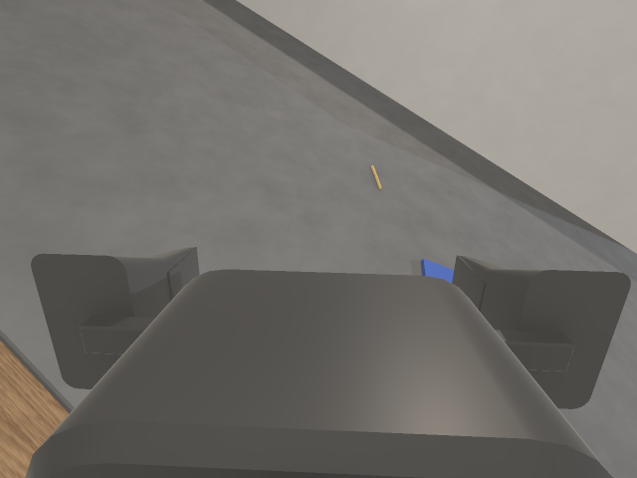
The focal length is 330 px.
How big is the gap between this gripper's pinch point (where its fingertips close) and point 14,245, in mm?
318

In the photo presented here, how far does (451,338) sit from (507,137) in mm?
1040

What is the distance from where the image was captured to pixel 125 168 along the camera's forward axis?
1.333 feet

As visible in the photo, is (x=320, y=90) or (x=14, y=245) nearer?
(x=14, y=245)

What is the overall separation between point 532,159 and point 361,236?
708 mm

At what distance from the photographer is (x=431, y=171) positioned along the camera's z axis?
2.358 feet

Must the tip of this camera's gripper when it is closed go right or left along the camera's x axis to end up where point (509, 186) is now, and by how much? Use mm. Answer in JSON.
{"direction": "right", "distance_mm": 468}

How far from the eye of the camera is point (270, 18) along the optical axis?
1.112 metres

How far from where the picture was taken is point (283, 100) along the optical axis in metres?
0.695

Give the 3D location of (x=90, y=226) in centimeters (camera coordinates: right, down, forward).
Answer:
(-23.0, -1.3, 33.6)

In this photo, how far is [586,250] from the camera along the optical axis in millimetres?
732

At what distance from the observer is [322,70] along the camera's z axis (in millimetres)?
913

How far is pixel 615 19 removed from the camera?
0.714 m

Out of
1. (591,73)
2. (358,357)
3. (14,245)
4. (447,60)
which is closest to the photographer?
(358,357)

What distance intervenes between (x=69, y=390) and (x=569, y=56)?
1.078 m

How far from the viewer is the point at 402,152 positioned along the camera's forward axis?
0.732m

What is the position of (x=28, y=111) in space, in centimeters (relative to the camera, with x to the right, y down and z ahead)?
(-36.0, -15.9, 41.3)

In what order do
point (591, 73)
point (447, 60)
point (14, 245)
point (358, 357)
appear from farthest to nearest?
point (447, 60), point (591, 73), point (14, 245), point (358, 357)

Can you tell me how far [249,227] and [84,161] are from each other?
205 millimetres

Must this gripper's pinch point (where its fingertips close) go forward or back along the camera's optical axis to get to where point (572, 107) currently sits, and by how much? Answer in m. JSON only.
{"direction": "forward", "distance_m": 0.682}

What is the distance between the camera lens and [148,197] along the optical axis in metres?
0.388

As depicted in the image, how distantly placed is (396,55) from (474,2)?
0.219 meters

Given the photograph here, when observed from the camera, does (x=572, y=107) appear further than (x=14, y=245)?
Yes

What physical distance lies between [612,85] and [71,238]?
1072 millimetres

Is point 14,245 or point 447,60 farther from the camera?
point 447,60

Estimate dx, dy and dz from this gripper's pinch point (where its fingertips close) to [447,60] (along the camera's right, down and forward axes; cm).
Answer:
(34.8, -49.8, 77.3)

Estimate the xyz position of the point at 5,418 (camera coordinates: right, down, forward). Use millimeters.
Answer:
(-735, 422, 782)
